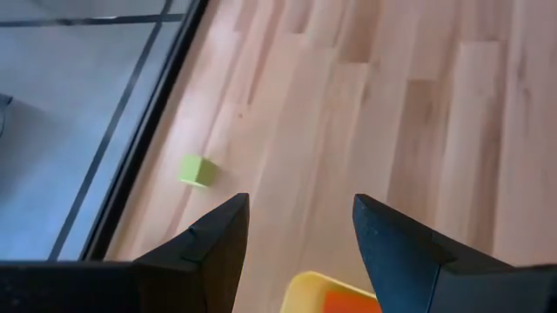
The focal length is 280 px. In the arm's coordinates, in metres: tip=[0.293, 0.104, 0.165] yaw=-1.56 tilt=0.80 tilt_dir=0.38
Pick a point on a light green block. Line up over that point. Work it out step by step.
Light green block: at (196, 170)
Spot straight below the gripper: (358, 247)
Gap right in the image ≈ -0.172 m
Gap up in the image ≈ 0.088 m
Image right, in the arm's axes = (cos(yaw), sin(yaw)) = (cos(-1.56), sin(-1.56)) = (0.011, -1.000)
Image up, in the arm's axes = (-sin(yaw), cos(yaw)) = (1.000, 0.011)
Move = gap right × image right + gap up × image up = -0.172 × (0.011, -1.000) + 0.088 × (1.000, 0.011) = (0.086, 0.173) m
Target = tip + move = (0.293, 0.104) + (0.086, 0.173) = (0.379, 0.277) m
Distance to move = √(0.086² + 0.173²) = 0.193 m
Lined up before moving (within 0.02 m)? 0.193 ≥ 0.02, so no
